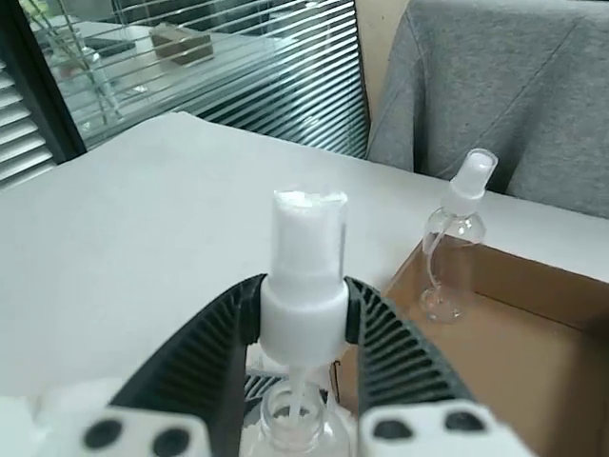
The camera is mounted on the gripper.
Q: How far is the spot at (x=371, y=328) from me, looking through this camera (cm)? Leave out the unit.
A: 10.5
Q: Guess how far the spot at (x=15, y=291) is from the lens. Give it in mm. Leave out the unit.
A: 432
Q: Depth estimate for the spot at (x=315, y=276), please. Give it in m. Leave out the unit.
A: 0.118
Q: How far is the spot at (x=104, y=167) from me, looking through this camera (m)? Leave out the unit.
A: 0.645
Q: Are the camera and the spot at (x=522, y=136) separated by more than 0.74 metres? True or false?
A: false
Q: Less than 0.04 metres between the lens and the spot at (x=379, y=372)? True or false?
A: false
